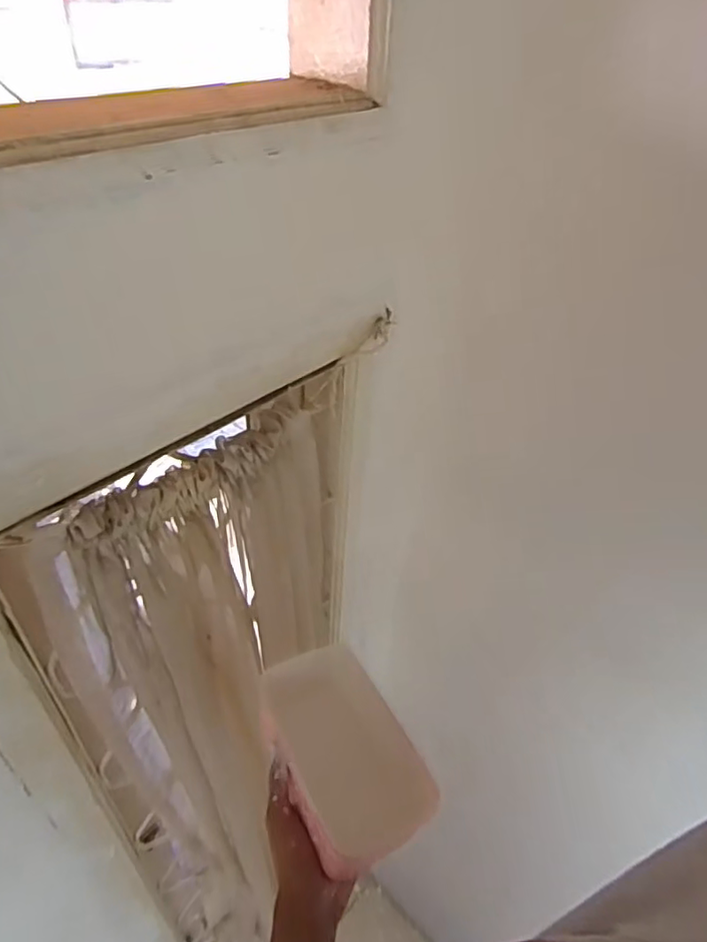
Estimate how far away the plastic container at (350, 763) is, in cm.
57.6
